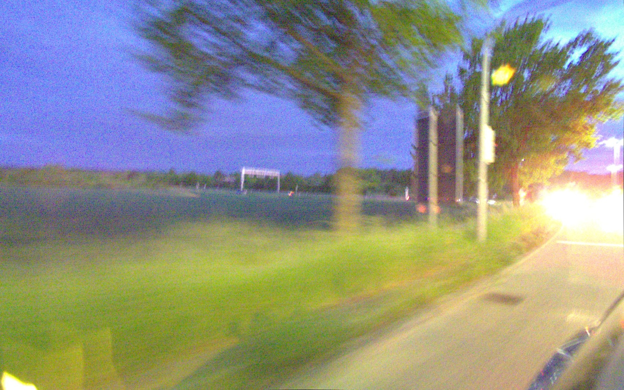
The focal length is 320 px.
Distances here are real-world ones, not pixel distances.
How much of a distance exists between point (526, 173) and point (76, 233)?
1118 inches

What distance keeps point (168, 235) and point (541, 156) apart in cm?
2205

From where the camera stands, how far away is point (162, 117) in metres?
6.82

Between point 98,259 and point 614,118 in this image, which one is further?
point 614,118

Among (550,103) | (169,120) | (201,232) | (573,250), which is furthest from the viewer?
(201,232)

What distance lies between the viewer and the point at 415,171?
10738mm

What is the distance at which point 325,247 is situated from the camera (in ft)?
56.4

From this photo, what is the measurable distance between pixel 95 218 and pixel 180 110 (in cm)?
2873

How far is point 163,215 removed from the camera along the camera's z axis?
1304 inches

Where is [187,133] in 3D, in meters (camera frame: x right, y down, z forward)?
(-2.61, -1.21, 7.00)

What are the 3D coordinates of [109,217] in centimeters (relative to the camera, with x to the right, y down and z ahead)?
(-1850, 238, 3002)

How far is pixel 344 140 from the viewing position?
604cm

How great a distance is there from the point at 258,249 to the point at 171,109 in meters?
9.08

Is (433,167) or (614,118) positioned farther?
(614,118)

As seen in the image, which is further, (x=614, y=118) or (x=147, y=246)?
(x=614, y=118)

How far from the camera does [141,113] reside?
657 centimetres

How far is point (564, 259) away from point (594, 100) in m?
13.7

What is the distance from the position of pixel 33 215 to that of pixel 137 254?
2530 cm

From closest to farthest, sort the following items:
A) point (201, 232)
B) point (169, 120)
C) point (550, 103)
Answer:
point (169, 120) → point (550, 103) → point (201, 232)

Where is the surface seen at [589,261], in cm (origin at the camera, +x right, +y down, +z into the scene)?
(639, 154, 734)

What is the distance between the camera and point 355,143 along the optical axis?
6.06m

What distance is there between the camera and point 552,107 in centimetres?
1750

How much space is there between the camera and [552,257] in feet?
26.4
